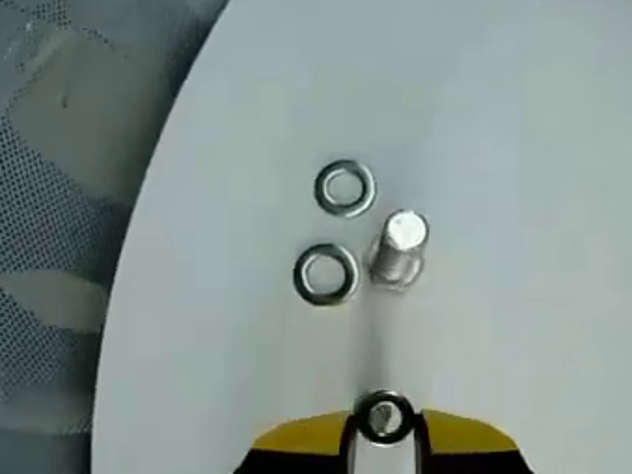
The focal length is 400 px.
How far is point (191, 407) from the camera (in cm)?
19.7
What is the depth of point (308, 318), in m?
0.215
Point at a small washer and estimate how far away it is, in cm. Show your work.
Pixel: (342, 168)
Endpoints: (315, 182), (373, 193)
Apparent span = √((373 − 315)² + (193 − 182)²) = 59 px
Real span ≈ 3.6 cm
Depth = focal length × real span / apparent span = 400 × 3.6 / 59 = 24.4 cm
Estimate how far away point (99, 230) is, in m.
0.235
